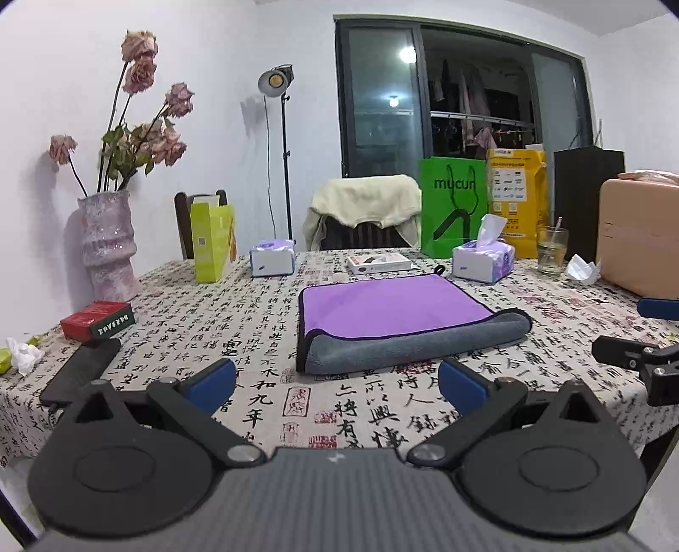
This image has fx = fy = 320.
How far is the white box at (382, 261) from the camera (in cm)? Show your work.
True size ≈ 14.1 cm
Endpoints: (347, 264), (409, 260)
Apparent size = √((409 - 347)² + (264 - 260)²) = 62 px
Depth = focal length × true size / apparent size = 320 × 14.1 / 62 = 72.8 cm
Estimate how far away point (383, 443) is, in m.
0.222
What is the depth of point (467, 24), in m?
1.764
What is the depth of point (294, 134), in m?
1.996
